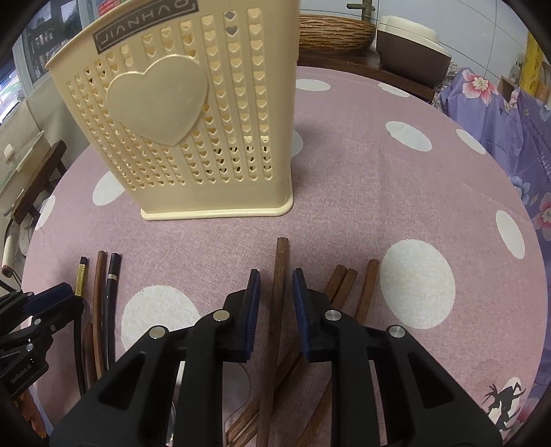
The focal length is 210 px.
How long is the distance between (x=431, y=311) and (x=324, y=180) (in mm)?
137

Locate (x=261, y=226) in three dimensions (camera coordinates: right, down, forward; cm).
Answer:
(-1.0, 0.3, 15.3)

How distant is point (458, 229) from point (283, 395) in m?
0.194

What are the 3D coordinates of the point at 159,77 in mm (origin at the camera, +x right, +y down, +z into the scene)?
(-51, -63, 66)

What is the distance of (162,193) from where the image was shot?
13.8 cm

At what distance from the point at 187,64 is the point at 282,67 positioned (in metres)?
0.040

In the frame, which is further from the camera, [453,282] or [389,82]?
[389,82]

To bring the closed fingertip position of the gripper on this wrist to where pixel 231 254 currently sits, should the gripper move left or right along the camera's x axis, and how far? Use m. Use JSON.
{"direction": "left", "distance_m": 0.032}

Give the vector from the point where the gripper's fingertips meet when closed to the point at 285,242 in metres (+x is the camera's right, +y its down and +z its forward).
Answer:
(0.005, -0.023, 0.011)

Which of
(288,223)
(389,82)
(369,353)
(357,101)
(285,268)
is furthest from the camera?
(389,82)

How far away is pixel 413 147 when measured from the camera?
0.681 ft

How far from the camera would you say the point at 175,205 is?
14.9 cm

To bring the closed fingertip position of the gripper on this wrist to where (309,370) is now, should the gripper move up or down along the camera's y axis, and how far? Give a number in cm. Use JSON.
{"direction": "down", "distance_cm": 4.7}

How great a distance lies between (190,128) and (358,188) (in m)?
0.138

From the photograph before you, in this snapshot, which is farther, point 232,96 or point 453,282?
point 453,282

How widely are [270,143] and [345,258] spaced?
0.087m

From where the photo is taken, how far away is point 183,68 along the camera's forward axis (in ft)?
0.213

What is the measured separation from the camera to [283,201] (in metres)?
0.152

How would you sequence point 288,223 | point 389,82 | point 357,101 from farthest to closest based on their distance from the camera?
point 389,82 > point 357,101 > point 288,223

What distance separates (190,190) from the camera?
13.6 cm

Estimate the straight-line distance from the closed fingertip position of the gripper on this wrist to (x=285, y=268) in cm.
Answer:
0.9

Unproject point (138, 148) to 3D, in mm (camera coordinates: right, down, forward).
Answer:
(-81, -44, 101)

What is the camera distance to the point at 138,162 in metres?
0.113

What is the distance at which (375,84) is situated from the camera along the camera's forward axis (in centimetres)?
33.7

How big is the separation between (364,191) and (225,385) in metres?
0.177

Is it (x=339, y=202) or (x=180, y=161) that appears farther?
(x=339, y=202)

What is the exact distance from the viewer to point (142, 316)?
0.115 m
